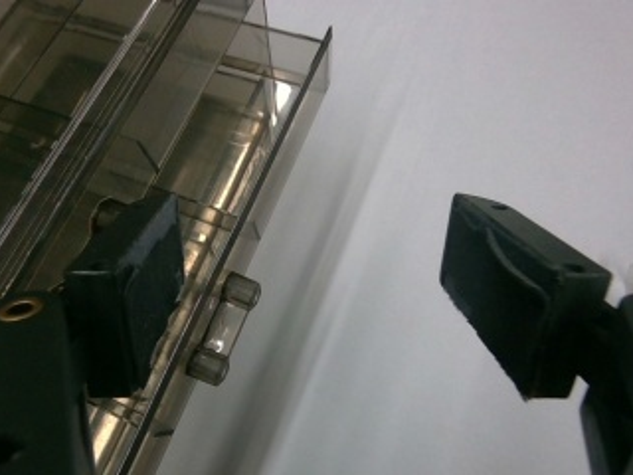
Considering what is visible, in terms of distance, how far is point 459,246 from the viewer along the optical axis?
98 millimetres

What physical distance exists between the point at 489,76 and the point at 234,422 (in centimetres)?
21.2

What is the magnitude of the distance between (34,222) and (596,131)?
24.3 cm

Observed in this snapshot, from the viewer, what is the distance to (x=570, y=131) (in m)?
0.220

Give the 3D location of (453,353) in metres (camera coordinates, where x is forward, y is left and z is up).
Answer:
(0.180, -0.056, -0.047)

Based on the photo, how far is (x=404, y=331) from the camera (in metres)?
0.184

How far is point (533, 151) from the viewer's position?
216mm

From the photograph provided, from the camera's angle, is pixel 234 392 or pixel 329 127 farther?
pixel 329 127

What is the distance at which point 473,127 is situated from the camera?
0.726ft

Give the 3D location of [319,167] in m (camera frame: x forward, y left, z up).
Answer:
(0.213, -0.001, 0.035)

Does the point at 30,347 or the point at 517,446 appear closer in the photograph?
the point at 30,347

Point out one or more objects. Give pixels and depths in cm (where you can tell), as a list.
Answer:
- small hinge-like clasp (224, 327)
- box (62, 169): 9.4 cm

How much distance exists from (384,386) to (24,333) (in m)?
0.142

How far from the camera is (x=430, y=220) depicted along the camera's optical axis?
0.664ft

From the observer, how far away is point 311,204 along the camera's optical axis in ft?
0.673

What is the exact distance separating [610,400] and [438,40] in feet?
0.726

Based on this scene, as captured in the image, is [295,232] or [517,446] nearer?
[517,446]

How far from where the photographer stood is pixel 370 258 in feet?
0.642
